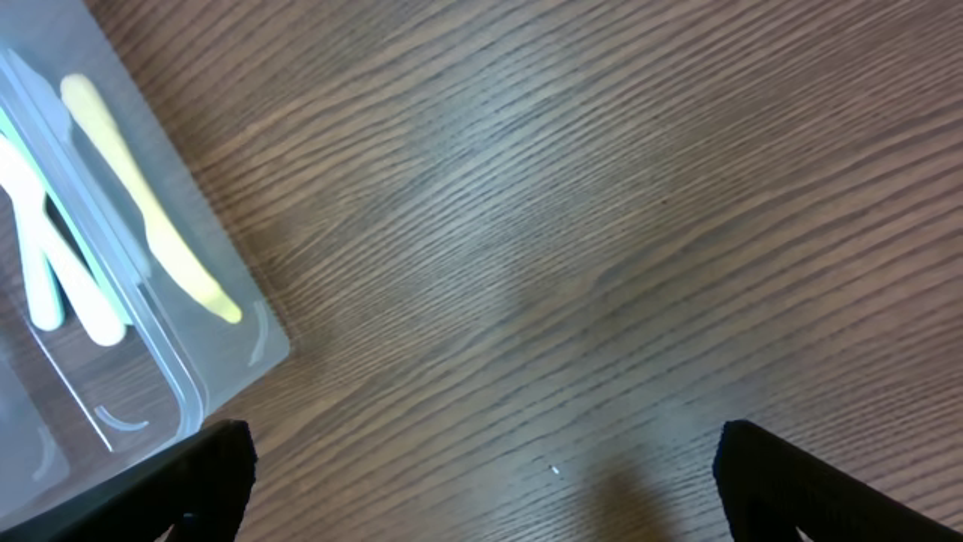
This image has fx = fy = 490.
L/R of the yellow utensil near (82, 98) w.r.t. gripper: left
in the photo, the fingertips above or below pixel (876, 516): above
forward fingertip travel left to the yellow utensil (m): 0.23
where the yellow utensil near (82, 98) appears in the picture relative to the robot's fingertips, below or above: above
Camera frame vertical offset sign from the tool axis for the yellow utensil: up
